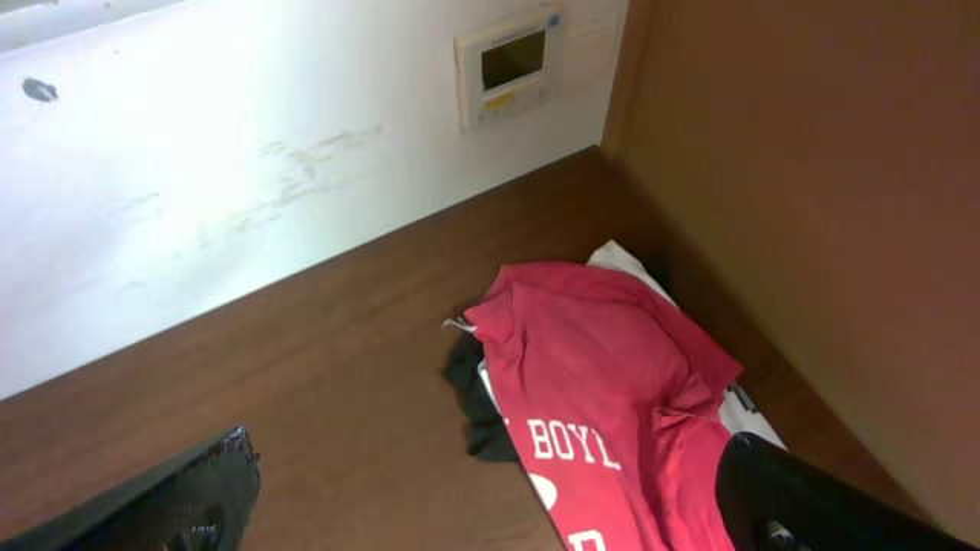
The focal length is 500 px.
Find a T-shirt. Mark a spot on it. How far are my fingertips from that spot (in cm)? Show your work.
Where the fingertips would meet: at (484, 457), depth ≈ 9.5 cm
T-shirt: at (610, 374), depth ≈ 57.3 cm
Ahead = object depth - fingertip depth = 57.3 - 9.5 = 47.8 cm
Right of the fingertips ≈ 14.4 cm
Down from the fingertips ≈ 8.0 cm
Total distance = √(ahead² + right² + down²) = √(47.8² + 14.4² + 8.0²) = 50.6 cm
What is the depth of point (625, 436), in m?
0.538
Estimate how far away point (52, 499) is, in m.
0.535
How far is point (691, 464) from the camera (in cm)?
51.7
